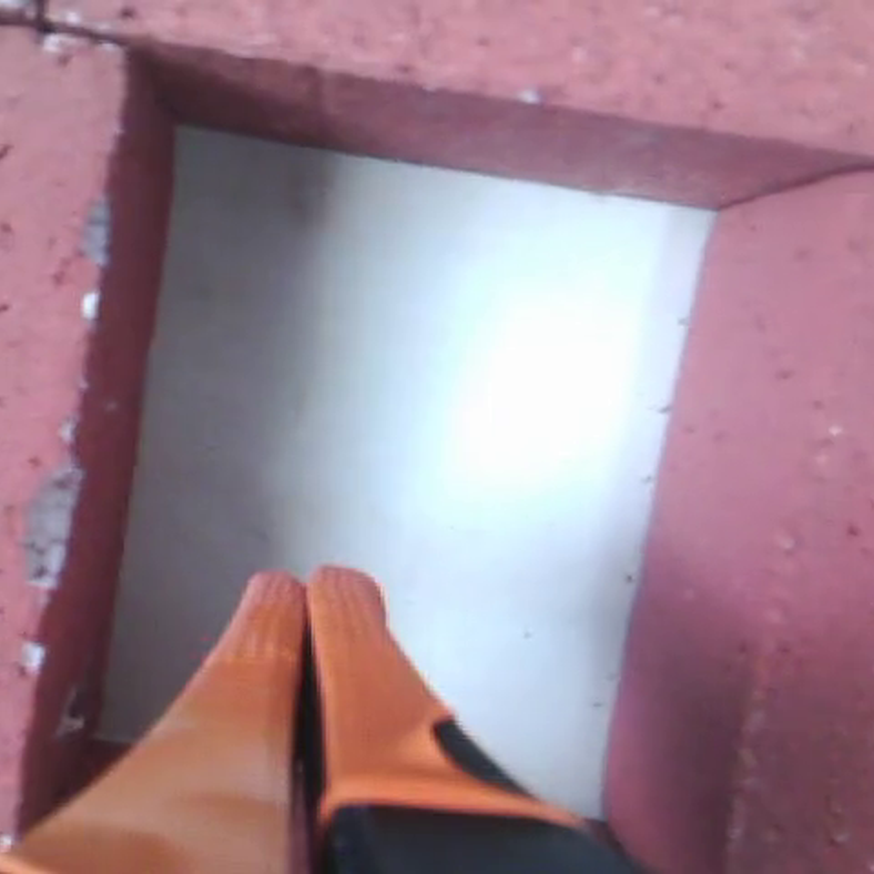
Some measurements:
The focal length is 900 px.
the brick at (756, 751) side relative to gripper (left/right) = right
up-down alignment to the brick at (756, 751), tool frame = down 0.7 inches
